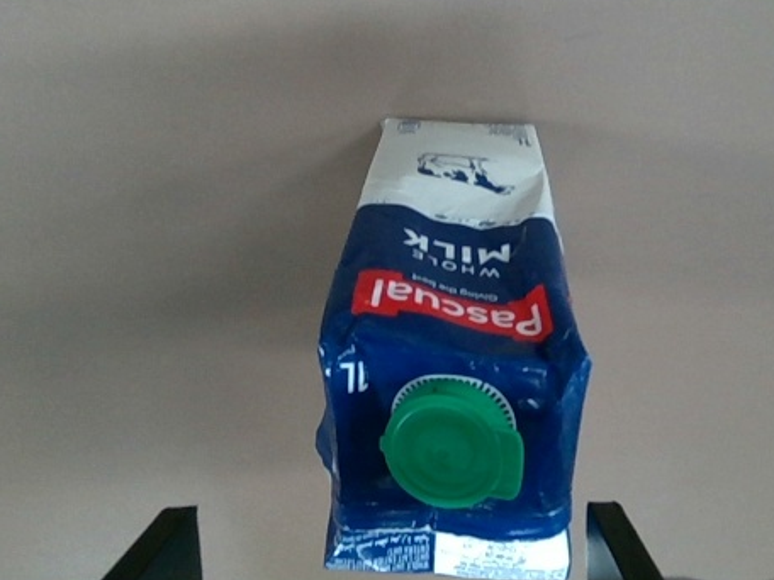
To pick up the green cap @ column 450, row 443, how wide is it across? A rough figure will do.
0.03 m or so.

